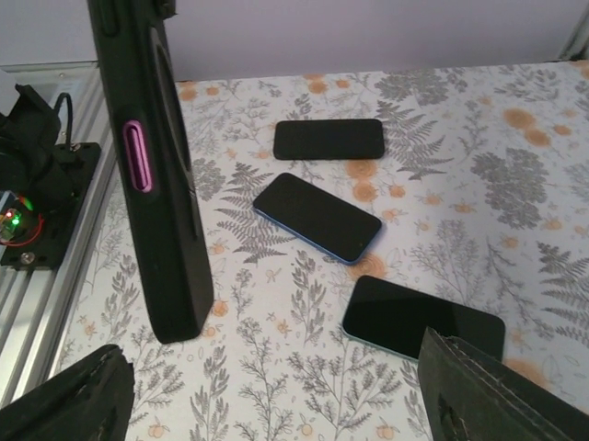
- lens-to-case seen at (155, 175) distance (inches): 3.9
- measured depth of the surface at (45, 68) (inches): 26.3
- farther item, the surface at (360, 89) vs the surface at (477, 258): surface at (360, 89)
- depth at the surface at (512, 254) (inches): 17.2
